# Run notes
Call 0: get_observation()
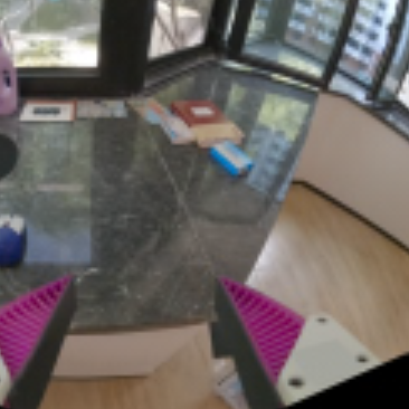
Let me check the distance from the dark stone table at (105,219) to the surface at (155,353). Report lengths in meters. 0.545 metres.
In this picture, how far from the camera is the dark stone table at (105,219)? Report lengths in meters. 0.553 metres.
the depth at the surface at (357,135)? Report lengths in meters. 1.892 metres.
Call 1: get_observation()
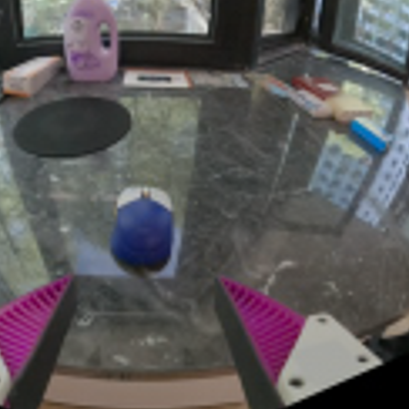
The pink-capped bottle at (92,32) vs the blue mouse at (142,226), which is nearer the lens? The blue mouse.
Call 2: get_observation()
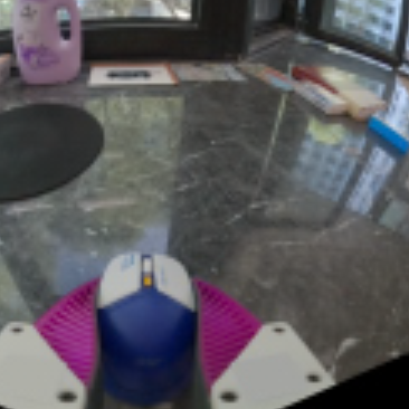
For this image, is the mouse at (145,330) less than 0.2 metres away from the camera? Yes.
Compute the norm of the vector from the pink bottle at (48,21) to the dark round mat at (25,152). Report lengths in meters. 0.256 metres.
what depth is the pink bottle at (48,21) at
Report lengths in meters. 0.366 metres.
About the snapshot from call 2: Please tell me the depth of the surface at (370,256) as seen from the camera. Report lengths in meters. 0.271 metres.
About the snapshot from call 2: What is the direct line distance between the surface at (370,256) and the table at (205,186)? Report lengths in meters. 0.198 metres.
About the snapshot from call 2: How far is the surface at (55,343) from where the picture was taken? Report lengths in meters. 0.086 metres.
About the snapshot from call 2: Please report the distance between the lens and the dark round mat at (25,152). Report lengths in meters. 0.298 metres.
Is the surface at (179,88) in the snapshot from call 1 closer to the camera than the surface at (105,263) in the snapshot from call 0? No.
